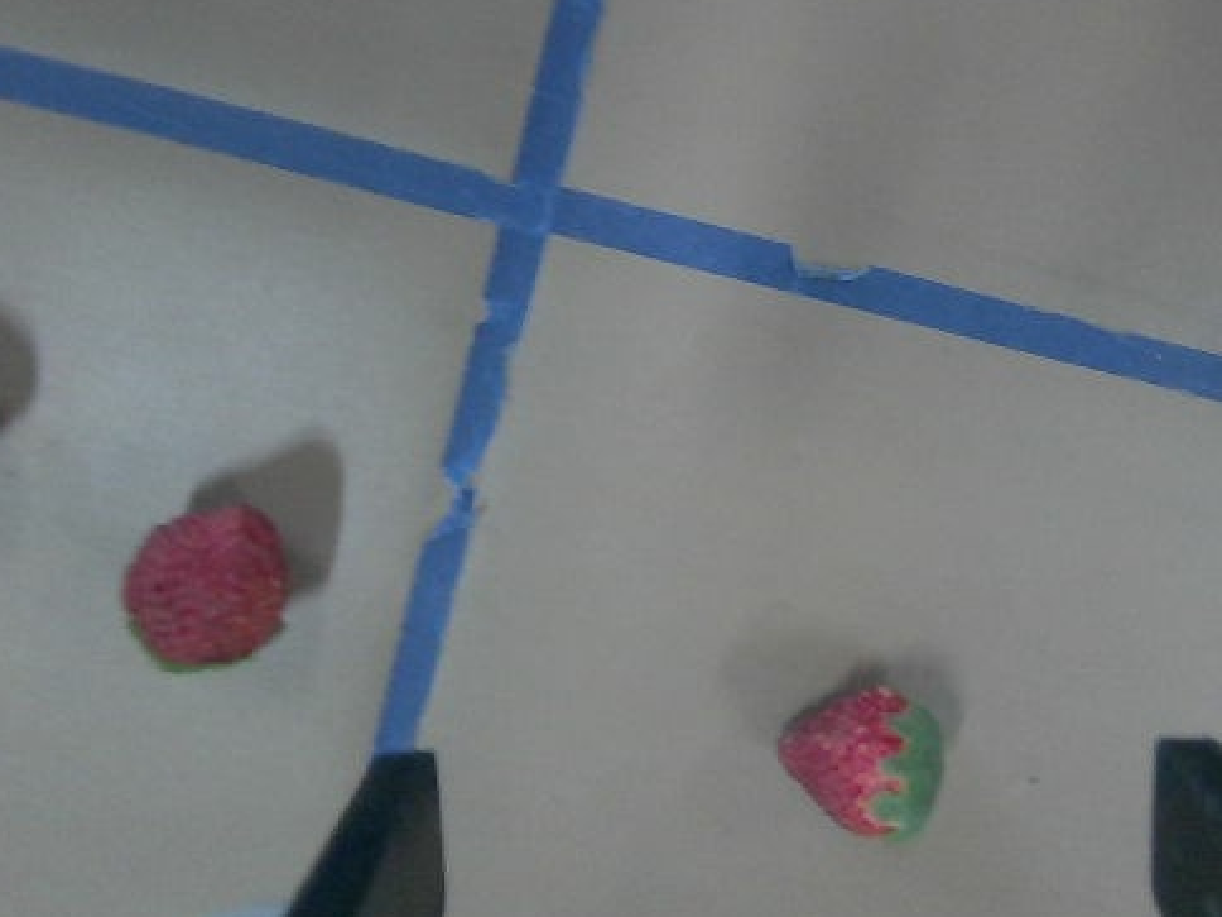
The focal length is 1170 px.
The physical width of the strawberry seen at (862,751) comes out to 3.2 cm.
